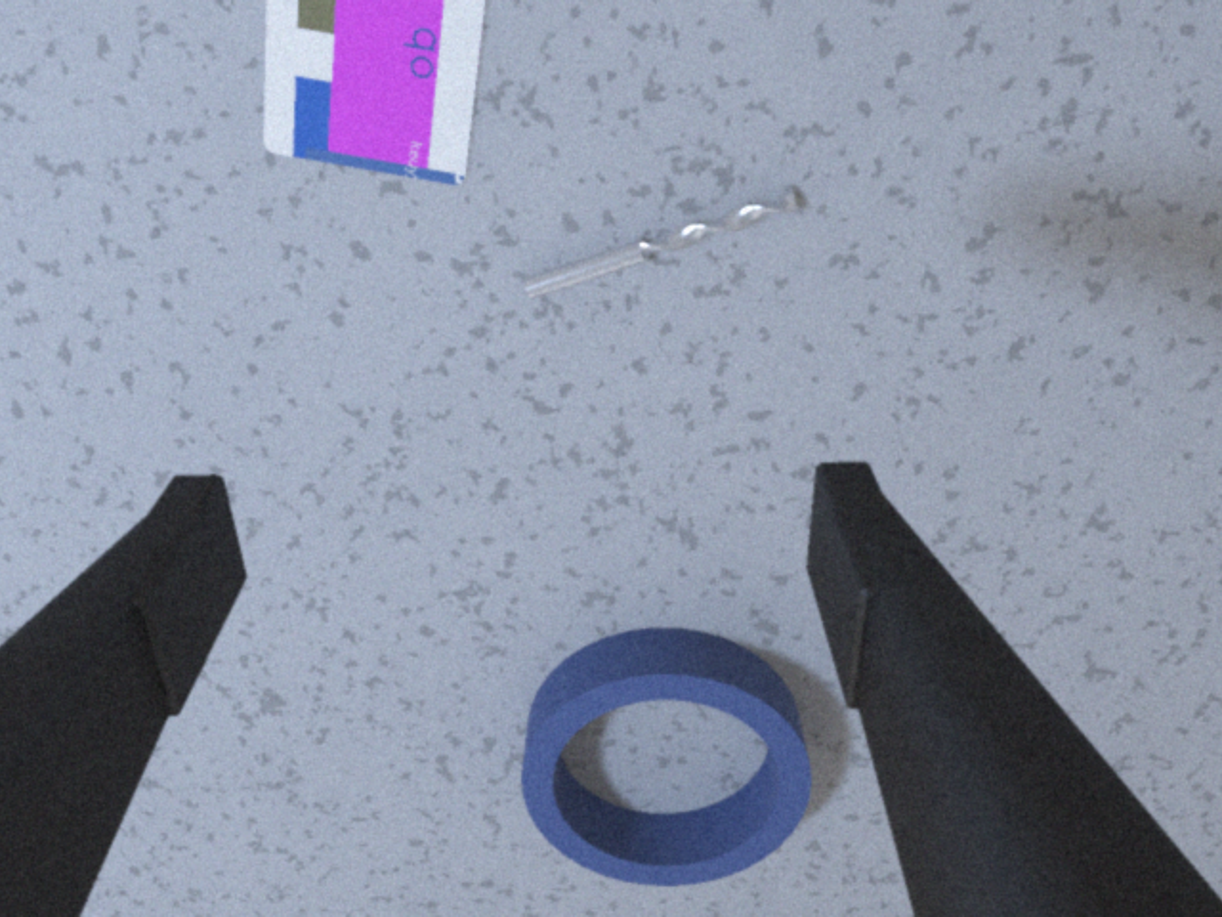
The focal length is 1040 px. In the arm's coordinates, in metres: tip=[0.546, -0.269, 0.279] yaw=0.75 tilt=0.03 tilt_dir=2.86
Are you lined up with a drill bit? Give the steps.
Drill bit: pixel (642, 251)
Spot straight below the gripper: (581, 151)
Error right in the image ≈ 0.016 m
Error up in the image ≈ -0.026 m
Image right, in the arm's axes = (cos(yaw), sin(yaw)) = (cos(0.75), sin(0.75)) = (0.732, 0.682)
Image up, in the arm's axes = (-sin(yaw), cos(yaw)) = (-0.682, 0.732)
Move = error right × image right + error up × image up = 0.016 × (0.732, 0.682) + (-0.026) × (-0.682, 0.732) = (0.029, -0.008) m
Goal = tip + move = (0.546, -0.269) + (0.029, -0.008) = (0.575, -0.277) m
Length of the move = √(0.029² + (-0.008)²) = 0.030 m
Lined up (within 0.02 m)? 0.030 ≥ 0.02, so no
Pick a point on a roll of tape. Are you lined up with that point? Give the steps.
Roll of tape: pixel (676, 833)
Spot straight below the gripper: (581, 151)
Error right in the image ≈ 0.028 m
Error up in the image ≈ -0.242 m
Image right, in the arm's axes = (cos(yaw), sin(yaw)) = (cos(0.75), sin(0.75)) = (0.732, 0.682)
Image up, in the arm's axes = (-sin(yaw), cos(yaw)) = (-0.682, 0.732)
Move = error right × image right + error up × image up = 0.028 × (0.732, 0.682) + (-0.242) × (-0.682, 0.732) = (0.186, -0.158) m
Goal = tip + move = (0.546, -0.269) + (0.186, -0.158) = (0.732, -0.427) m
Length of the move = √(0.186² + (-0.158)²) = 0.244 m
Lined up (within 0.02 m)? 0.244 ≥ 0.02, so no
